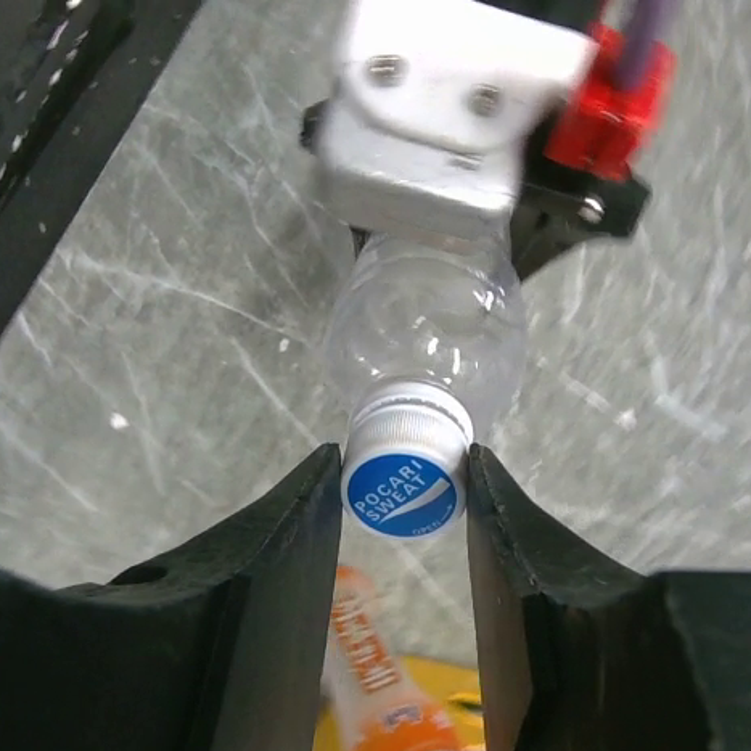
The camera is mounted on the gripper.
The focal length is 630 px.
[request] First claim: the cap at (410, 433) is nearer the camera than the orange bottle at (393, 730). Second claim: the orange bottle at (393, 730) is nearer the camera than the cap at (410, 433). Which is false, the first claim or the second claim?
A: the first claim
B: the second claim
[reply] B: the second claim
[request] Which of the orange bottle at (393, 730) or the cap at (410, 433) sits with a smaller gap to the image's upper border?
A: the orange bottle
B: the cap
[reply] B: the cap
